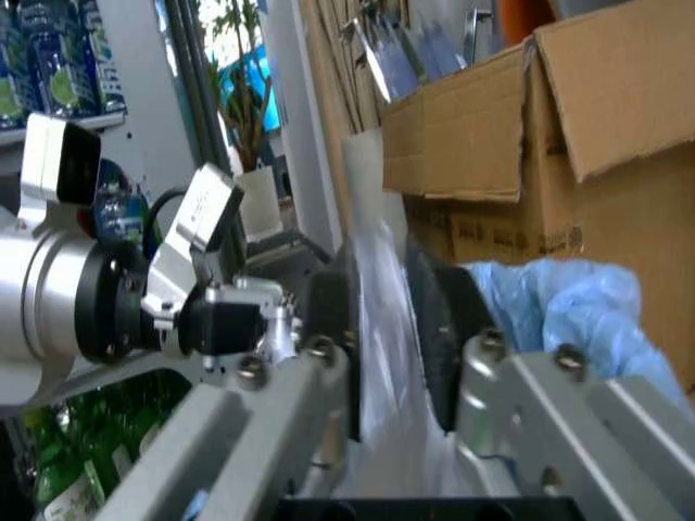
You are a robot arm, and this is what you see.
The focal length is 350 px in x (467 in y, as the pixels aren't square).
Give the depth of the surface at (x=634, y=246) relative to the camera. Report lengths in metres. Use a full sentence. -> In camera coordinates, the surface at (x=634, y=246) has a depth of 0.607 metres.
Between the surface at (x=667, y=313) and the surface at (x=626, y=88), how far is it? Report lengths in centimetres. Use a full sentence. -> A straight line from the surface at (x=626, y=88) to the surface at (x=667, y=313) would be 35.3 centimetres long.
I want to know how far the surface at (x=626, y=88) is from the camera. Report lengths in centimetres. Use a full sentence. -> The distance between the lens and the surface at (x=626, y=88) is 51.0 centimetres.
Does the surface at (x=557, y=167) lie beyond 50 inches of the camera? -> Nope.
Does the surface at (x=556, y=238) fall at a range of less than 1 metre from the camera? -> Yep.
